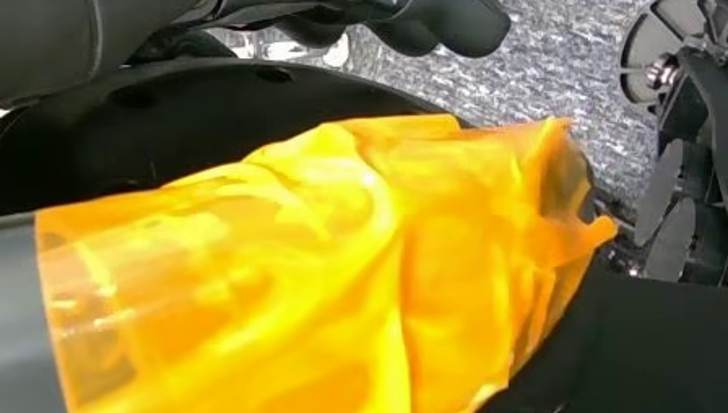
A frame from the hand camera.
The real-world distance between the surface at (628, 176) and the surface at (478, 78) is approximately twenty-three centimetres.
The distance between the camera and the surface at (665, 52) comes out to sixty-six centimetres.
From the look of it, the surface at (545, 44) is eighty-seven centimetres from the camera.
Out of the surface at (478, 78) and the surface at (701, 238), closest to the camera is the surface at (701, 238).
The scene depth at the surface at (558, 51) is eighty-six centimetres.
The z-distance from the camera to the surface at (681, 160) is thirty-nine centimetres.
The distance between the camera and the surface at (628, 176) comes out to eighty-four centimetres.
